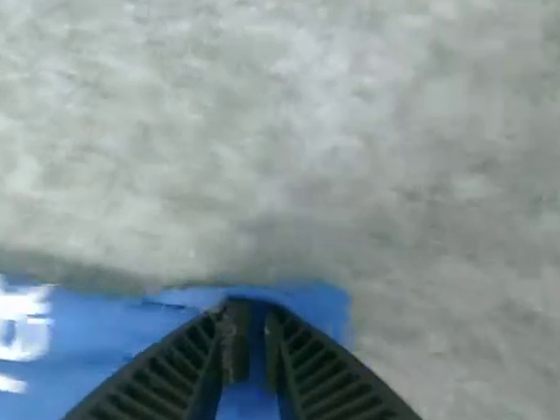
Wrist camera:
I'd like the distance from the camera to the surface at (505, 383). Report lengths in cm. 12.9 cm
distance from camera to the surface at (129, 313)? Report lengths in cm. 12.1 cm
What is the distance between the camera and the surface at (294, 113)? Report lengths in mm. 115 mm
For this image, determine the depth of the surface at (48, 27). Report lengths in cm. 10.9 cm
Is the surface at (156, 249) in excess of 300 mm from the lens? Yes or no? no
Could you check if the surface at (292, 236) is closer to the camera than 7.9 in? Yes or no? yes
